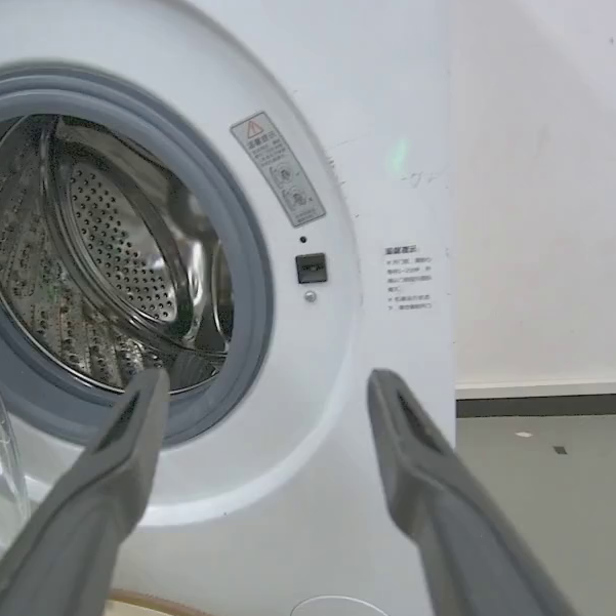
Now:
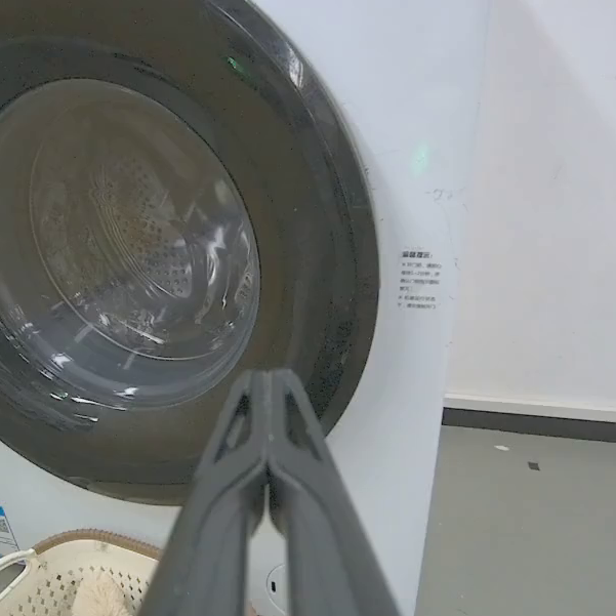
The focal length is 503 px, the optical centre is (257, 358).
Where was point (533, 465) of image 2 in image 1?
[559, 449]
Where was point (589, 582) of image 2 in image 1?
out of view
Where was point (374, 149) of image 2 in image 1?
[344, 140]
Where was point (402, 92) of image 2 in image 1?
[366, 75]
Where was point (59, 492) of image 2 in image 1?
hidden
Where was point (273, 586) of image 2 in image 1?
out of view
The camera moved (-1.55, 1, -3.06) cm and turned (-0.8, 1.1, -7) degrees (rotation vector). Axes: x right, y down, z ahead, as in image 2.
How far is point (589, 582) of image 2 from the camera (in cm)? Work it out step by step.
Match in image 1: out of view, so can't triangulate
Depth ≈ 67.4 cm
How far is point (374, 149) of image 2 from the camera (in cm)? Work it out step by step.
Match in image 1: (344, 140)
Lens distortion: small
With the camera's turn undone = (344, 140) rotated by (0.8, -1.1, 7) degrees = (361, 144)
Shift in x = 361 - 374 = -13 px
Pixels from centre = 361 - 257 = 104 px
Depth = (focal length · move right - pixels from centre · move ahead) / shift = (503 · (-1.55) - 104 · (-3.06)) / (-13) = (-779.65 - (-318.24)) / (-13) = -461.41 / (-13) = 35.5 cm
